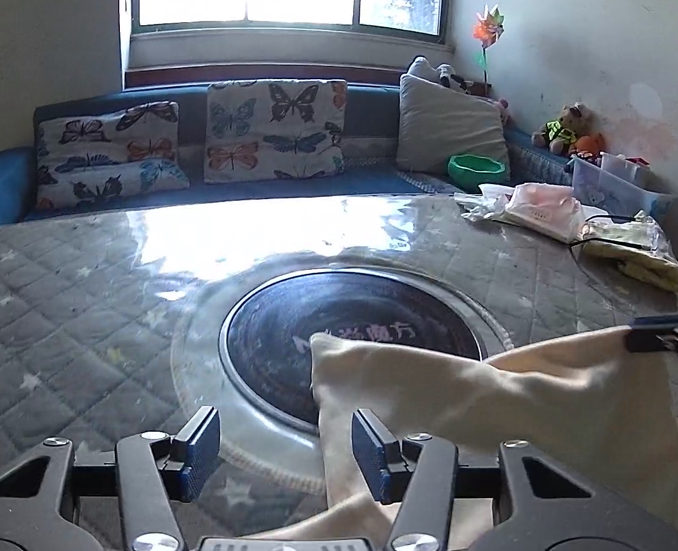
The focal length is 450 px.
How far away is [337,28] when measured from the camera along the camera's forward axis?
2536mm

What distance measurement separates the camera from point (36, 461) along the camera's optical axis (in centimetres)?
7.2

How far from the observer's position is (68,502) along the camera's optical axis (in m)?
0.064

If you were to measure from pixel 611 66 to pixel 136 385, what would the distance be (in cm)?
225.3

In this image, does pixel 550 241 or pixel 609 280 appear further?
pixel 550 241

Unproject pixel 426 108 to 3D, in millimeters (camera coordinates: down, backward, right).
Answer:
(-802, -2018, 434)

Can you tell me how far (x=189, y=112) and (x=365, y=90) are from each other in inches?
32.19

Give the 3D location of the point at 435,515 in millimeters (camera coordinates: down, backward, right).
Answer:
(41, -68, 18)

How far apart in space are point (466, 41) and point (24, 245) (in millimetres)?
2918

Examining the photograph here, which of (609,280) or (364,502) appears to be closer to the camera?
(364,502)

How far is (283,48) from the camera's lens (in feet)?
7.915

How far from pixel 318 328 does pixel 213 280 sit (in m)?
0.129

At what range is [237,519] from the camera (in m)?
0.224

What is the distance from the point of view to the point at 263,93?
1761 millimetres

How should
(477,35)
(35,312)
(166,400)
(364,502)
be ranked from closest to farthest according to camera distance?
1. (364,502)
2. (166,400)
3. (35,312)
4. (477,35)

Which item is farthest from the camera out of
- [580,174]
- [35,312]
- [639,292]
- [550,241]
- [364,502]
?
[580,174]

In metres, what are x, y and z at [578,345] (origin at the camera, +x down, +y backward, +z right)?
(0.047, -0.289, 0.176)

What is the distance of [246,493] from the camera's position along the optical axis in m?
0.240

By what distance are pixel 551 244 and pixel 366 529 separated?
1.845 ft

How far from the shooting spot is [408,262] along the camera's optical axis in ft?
1.715

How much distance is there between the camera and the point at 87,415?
27.3cm

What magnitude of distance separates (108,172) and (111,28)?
0.729 m

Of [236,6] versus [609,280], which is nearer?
[609,280]
